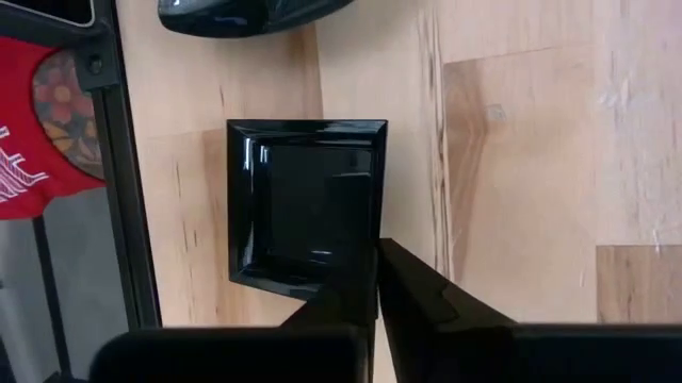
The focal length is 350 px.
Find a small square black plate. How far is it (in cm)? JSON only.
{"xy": [304, 164], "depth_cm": 12.4}
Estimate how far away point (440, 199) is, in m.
0.121
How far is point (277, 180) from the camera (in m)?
0.128
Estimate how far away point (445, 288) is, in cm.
7.0
